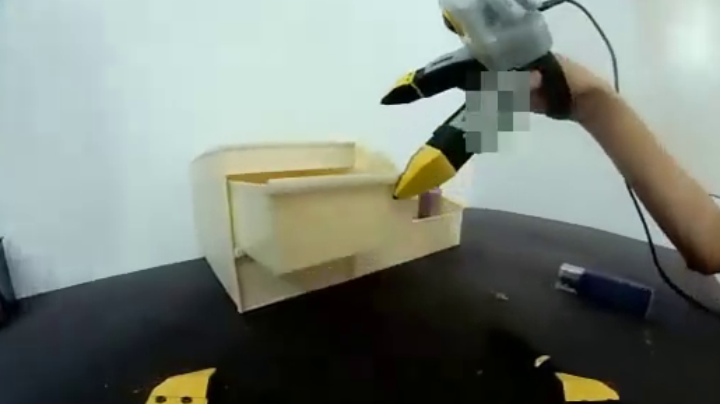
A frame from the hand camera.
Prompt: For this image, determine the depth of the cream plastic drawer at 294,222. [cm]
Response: 18.5

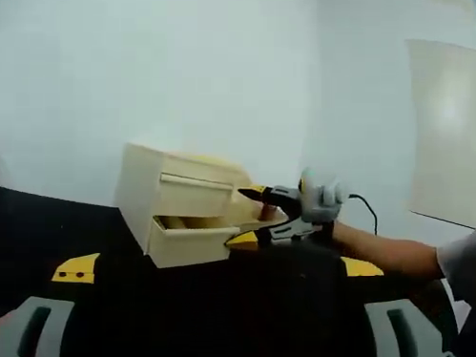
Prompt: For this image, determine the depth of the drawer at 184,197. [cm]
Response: 28.1

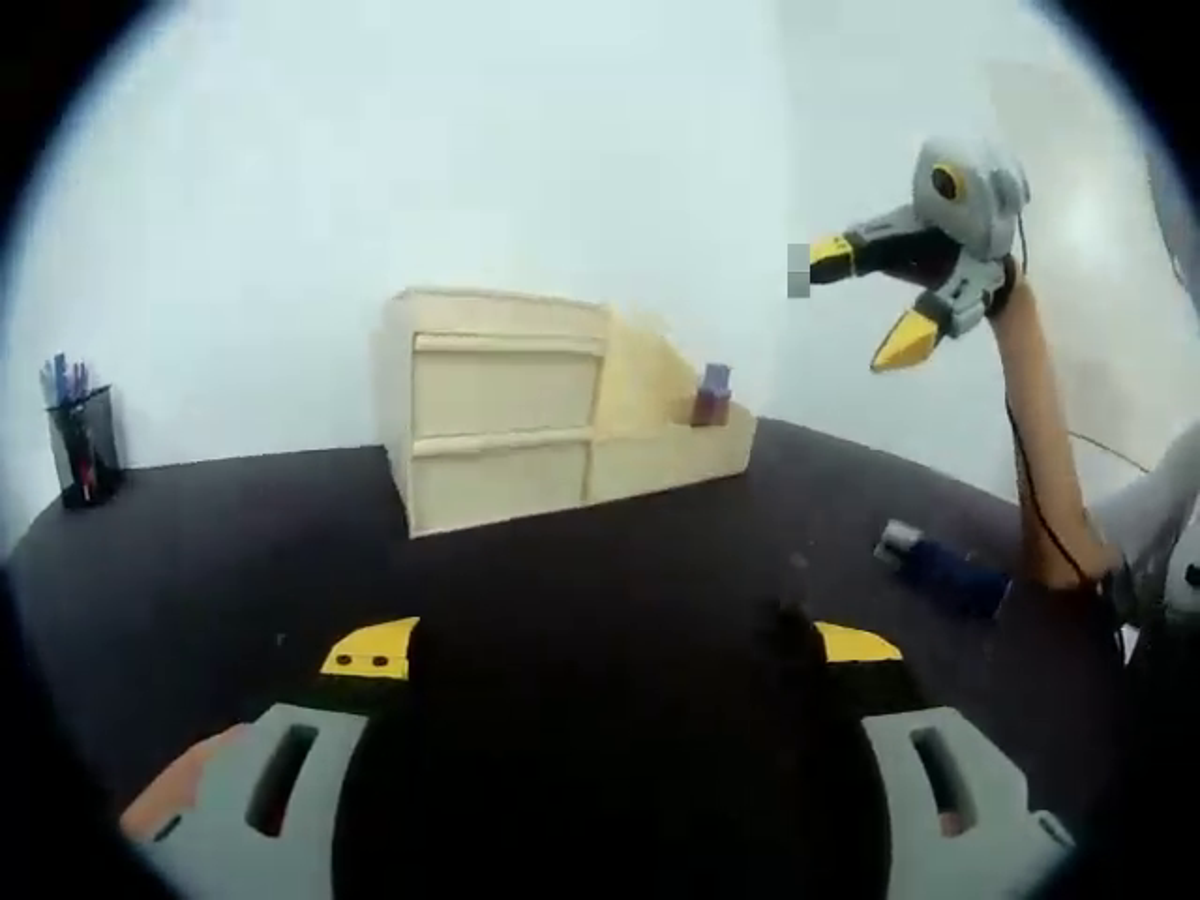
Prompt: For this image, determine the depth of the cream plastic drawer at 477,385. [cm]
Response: 22.2

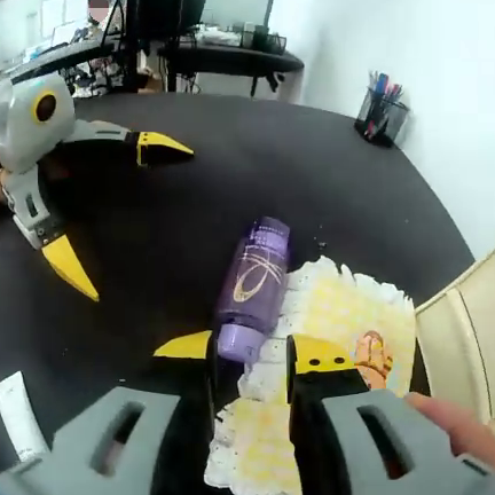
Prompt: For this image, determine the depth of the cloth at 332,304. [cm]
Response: 15.9

